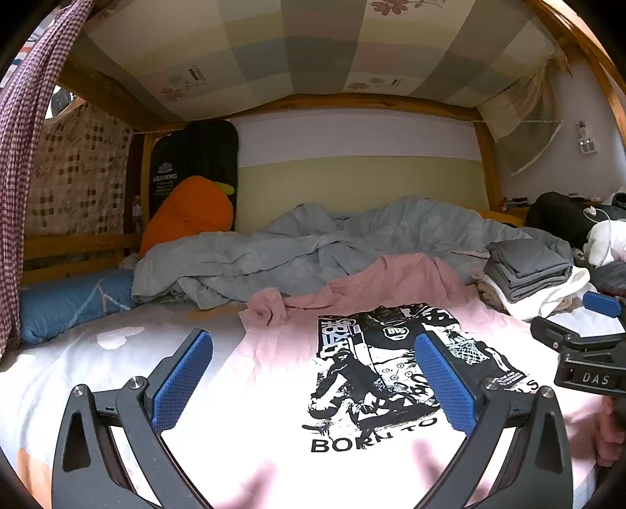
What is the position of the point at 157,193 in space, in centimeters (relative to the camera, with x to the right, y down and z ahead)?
(-81.0, -35.7, 103.2)

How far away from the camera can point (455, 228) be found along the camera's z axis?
746 mm

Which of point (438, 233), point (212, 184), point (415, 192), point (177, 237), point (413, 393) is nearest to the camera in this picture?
point (413, 393)

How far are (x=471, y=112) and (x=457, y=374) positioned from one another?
1.601 metres

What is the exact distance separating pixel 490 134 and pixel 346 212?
1.031m

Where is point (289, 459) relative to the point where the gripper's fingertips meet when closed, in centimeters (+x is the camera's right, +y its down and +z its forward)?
(-1.7, 11.3, 0.4)

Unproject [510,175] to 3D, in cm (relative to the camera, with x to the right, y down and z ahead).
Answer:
(107.9, -46.7, 91.4)

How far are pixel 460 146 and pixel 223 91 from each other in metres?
1.275

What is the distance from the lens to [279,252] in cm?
71.5

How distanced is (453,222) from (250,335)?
782 mm

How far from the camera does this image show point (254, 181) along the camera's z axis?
110.8cm

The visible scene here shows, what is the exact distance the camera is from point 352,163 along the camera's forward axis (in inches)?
43.54

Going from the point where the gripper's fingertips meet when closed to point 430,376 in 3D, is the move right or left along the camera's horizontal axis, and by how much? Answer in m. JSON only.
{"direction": "right", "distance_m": 0.052}

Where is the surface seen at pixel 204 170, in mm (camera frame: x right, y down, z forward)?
(-523, -441, 1026)

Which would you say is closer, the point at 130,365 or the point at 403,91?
the point at 130,365

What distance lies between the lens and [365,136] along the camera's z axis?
1092 millimetres

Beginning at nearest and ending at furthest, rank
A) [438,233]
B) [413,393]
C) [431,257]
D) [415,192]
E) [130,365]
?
[413,393]
[130,365]
[431,257]
[438,233]
[415,192]

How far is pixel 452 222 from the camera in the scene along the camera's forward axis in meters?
0.770

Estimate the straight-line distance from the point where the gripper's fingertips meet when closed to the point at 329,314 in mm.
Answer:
384

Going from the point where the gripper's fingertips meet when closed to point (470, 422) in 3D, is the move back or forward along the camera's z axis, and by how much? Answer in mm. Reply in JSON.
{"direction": "back", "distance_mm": 79}

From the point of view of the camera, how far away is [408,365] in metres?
0.254

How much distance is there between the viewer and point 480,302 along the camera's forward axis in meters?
0.385

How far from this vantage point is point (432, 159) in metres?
1.105

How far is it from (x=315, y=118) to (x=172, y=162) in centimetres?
77.3

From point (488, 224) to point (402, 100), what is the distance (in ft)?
2.704

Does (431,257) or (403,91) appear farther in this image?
(403,91)

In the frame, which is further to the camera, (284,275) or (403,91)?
(403,91)
